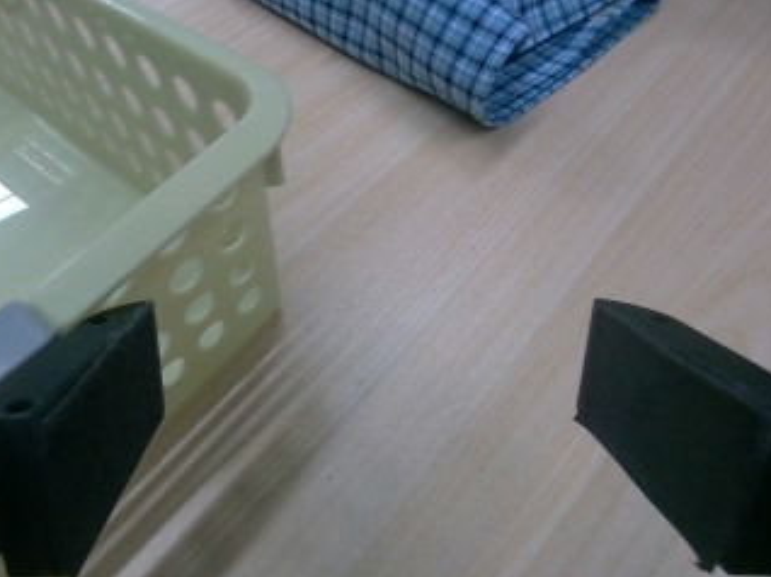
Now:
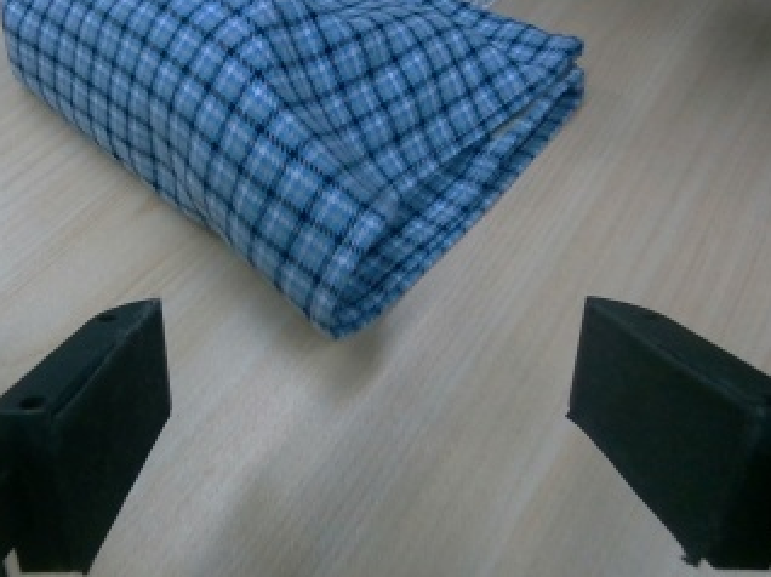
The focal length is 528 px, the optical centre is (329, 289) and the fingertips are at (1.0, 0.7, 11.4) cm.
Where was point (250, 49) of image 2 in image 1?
out of view
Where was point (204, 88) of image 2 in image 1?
out of view
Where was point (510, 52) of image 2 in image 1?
out of view
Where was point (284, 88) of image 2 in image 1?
out of view
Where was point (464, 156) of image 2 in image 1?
[568, 32]
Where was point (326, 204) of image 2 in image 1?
[492, 15]
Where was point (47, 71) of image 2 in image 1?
out of view
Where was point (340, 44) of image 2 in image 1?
out of view
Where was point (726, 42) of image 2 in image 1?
out of view
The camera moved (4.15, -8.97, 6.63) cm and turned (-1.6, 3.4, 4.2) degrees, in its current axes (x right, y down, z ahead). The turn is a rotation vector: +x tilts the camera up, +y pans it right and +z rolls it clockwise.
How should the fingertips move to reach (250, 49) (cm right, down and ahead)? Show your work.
Match in image 1: out of view, so can't triangulate
Depth ~ 13.9 cm
Right of the camera = (x - centre x) * depth / focal length = (250 - 329) * 13.9 / 528 = -2.1 cm
Down from the camera = (y - centre y) * depth / focal length = (49 - 289) * 13.9 / 528 = -6.3 cm
From the fingertips = (right, down, depth) - fingertips = (-2.1, -6.3, 13.9) - (1.0, 0.7, 11.4) = (-3.1, -7.0, 2.5) cm
If I closed now, would that point be between the fingertips? no
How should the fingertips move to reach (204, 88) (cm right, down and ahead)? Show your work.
Match in image 1: out of view, so can't triangulate
Depth ~ 14.1 cm
Right of the camera = (x - centre x) * depth / focal length = (204 - 329) * 14.1 / 528 = -3.3 cm
Down from the camera = (y - centre y) * depth / focal length = (88 - 289) * 14.1 / 528 = -5.4 cm
From the fingertips = (right, down, depth) - fingertips = (-3.3, -5.4, 14.1) - (1.0, 0.7, 11.4) = (-4.3, -6.1, 2.7) cm
If I closed now, would that point be between the fingertips? no
